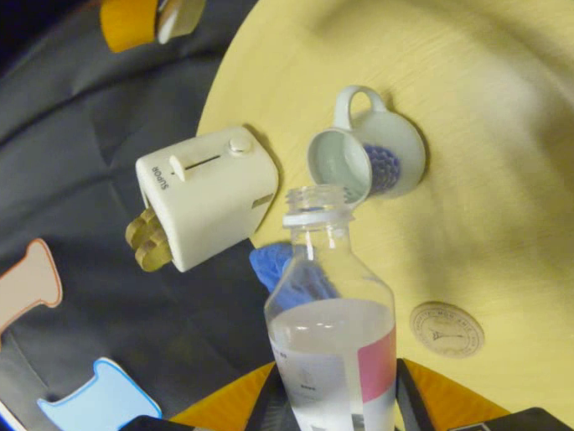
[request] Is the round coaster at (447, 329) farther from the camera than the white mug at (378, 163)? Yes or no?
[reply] yes
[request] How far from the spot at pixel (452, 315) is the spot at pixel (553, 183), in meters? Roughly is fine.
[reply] approximately 0.18 meters
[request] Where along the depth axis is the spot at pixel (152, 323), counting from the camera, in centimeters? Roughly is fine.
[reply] approximately 39 centimeters
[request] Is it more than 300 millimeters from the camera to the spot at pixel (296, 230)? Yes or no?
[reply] no
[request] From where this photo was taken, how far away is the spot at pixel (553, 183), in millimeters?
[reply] approximately 112 millimeters
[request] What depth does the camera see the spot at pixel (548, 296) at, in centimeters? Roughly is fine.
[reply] approximately 13 centimeters
